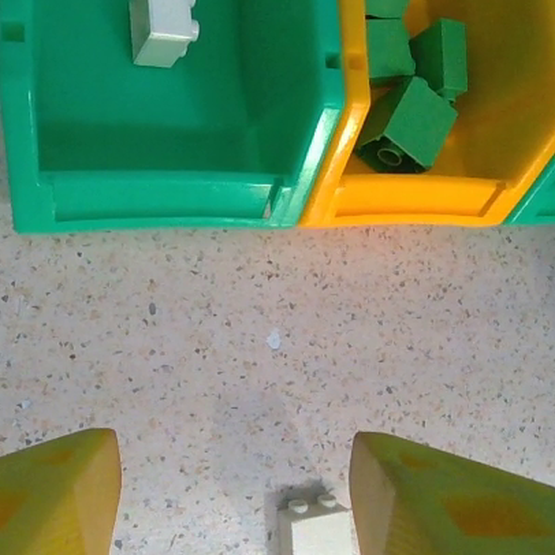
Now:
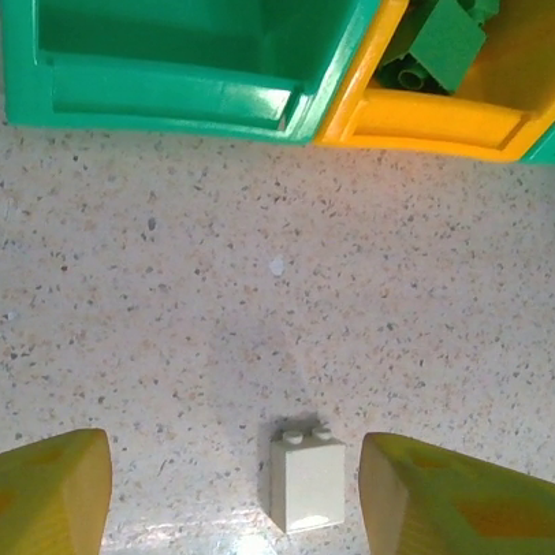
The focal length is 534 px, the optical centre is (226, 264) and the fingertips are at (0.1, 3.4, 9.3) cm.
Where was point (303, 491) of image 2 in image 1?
out of view
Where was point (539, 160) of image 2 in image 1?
[522, 222]
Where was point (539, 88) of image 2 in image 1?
[511, 158]
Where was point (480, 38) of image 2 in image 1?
[452, 115]
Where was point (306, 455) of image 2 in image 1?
[313, 524]
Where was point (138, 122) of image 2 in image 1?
[133, 222]
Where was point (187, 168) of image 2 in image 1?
[184, 255]
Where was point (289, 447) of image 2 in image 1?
[295, 516]
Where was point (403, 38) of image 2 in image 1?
[378, 122]
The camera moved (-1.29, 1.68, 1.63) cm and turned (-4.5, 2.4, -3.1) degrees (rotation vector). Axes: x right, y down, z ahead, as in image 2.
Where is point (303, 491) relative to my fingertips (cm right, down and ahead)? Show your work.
Match in image 1: out of view, so can't triangulate
Depth ≈ 24.3 cm
Right of the camera = (x - centre x) * depth / focal length = (303 - 226) * 24.3 / 534 = 3.5 cm
Down from the camera = (y - centre y) * depth / focal length = (491 - 264) * 24.3 / 534 = 10.3 cm
Offset = (right, down, depth) - fingertips = (3.5, 10.3, 24.3) - (0.1, 3.4, 9.3) = (3.4, 6.9, 15.0) cm
Between the fingers? no
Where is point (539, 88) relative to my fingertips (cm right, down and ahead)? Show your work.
Match in image 1: (511, 158)
Lens distortion: small
Without the rotation = (511, 158) rotated by (4.5, -2.4, 3.1) degrees = (494, 131)
Shift in x = 494 - 539 = -45 px
Pixels from centre = 494 - 226 = 268 px
Depth = (focal length * move right - pixels from centre * move ahead) / shift = (534 * (-1.29) - 268 * 1.63) / (-45) = (-688.86 - 436.84) / (-45) = -1125.7 / (-45) = 25.0 cm
Right of the camera ≈ 14.8 cm
Down from the camera ≈ -8.4 cm
Offset = (right, down, depth) - fingertips = (14.8, -8.4, 25.0) - (0.1, 3.4, 9.3) = (14.7, -11.8, 15.7) cm
Between the fingers? no
